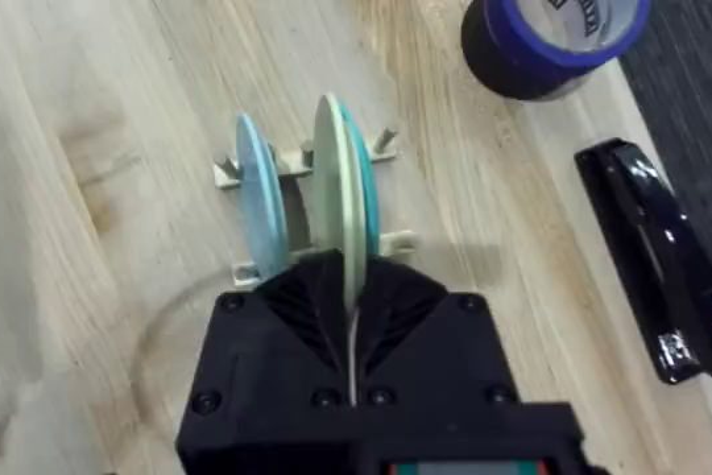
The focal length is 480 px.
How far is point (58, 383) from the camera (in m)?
0.32
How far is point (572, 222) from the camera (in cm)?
36.3
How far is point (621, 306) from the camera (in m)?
0.36
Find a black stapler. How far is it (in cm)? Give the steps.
Position in the image: (688, 322)
Edges: (620, 140), (709, 373)
Apparent size = √((709 − 620)² + (373 − 140)²) = 249 px
Actual size ≈ 16.7 cm
Depth = focal length × actual size ÷ apparent size = 480 × 16.7 ÷ 249 = 32.2 cm
